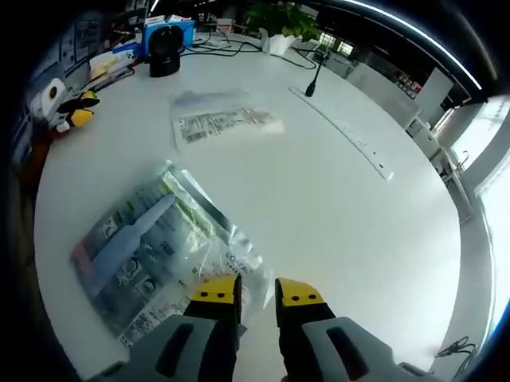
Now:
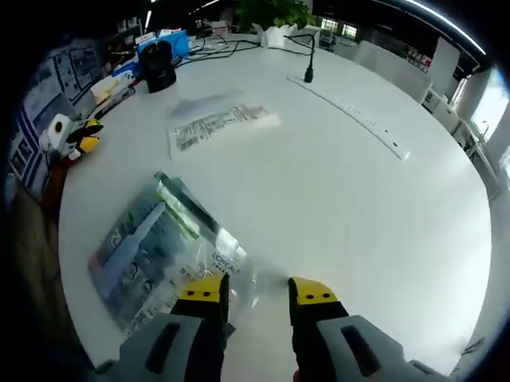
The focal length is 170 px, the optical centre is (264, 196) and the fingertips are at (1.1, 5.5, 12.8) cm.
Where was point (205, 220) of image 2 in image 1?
[218, 218]
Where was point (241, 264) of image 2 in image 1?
[255, 265]
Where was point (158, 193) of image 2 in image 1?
[166, 184]
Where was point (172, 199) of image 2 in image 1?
[182, 192]
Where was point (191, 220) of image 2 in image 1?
[203, 216]
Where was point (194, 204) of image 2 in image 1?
[205, 200]
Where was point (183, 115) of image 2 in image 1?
[188, 107]
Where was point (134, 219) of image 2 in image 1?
[134, 209]
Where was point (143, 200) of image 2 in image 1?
[147, 189]
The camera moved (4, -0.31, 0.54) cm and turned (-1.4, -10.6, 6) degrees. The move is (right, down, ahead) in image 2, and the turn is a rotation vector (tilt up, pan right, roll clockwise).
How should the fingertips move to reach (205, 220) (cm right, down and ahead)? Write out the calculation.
Same point in image 1: (218, 218)
Lens distortion: small
Without the rotation = (218, 218) rotated by (1.4, 10.6, -6) degrees = (253, 216)
Disparity in x = 253 - 205 = 48 px
Pixels from centre = 253 - 264 = -11 px
Depth = (focal length * move right - pixels from centre * move ahead) / disparity = (170 * 4 - (-11) * 0.54) / 48 = (680 - (-5.94)) / 48 = 685.94 / 48 = 14.3 cm
Right of the camera ~ -5.2 cm
Down from the camera ~ 2.2 cm
Offset = (right, down, depth) - fingertips = (-5.2, 2.2, 14.3) - (1.1, 5.5, 12.8) = (-6.3, -3.3, 1.5) cm
Is that point where the fingertips would close? no
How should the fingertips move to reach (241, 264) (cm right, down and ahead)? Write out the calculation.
Same point in image 1: (255, 265)
Lens distortion: small
Without the rotation = (255, 265) rotated by (1.4, 10.6, -6) degrees = (294, 260)
Disparity in x = 294 - 241 = 53 px
Pixels from centre = 294 - 264 = 30 px
Depth = (focal length * move right - pixels from centre * move ahead) / disparity = (170 * 4 - 30 * 0.54) / 53 = (680 - 16.2) / 53 = 663.8 / 53 = 12.5 cm
Right of the camera ~ -1.8 cm
Down from the camera ~ 5.4 cm
Offset = (right, down, depth) - fingertips = (-1.8, 5.4, 12.5) - (1.1, 5.5, 12.8) = (-2.9, -0.1, -0.3) cm
Is that point where the fingertips would close? maybe
